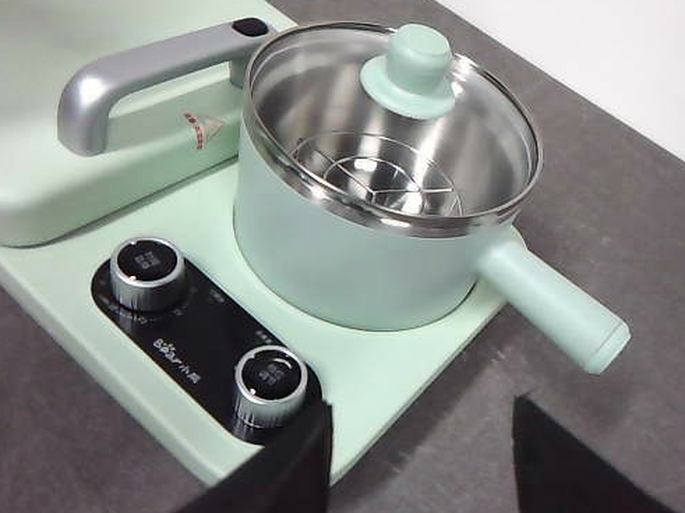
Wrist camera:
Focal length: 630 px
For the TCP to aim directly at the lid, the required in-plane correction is 0.5 cm to the left and 4.2 cm up.
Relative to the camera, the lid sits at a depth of 30.4 cm.
